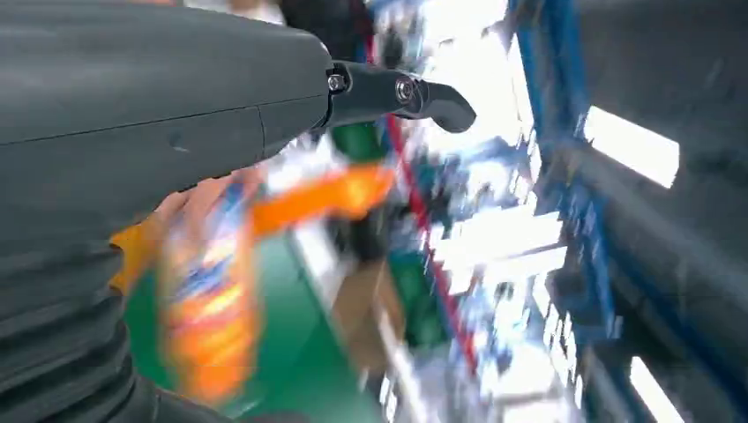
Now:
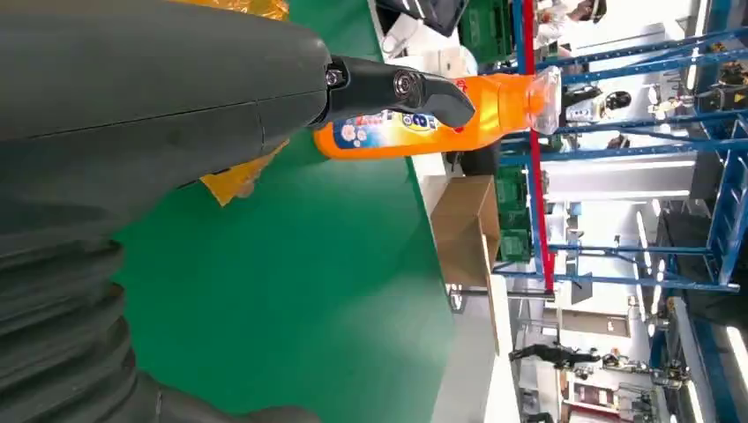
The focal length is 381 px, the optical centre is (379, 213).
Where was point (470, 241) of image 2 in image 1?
[370, 329]
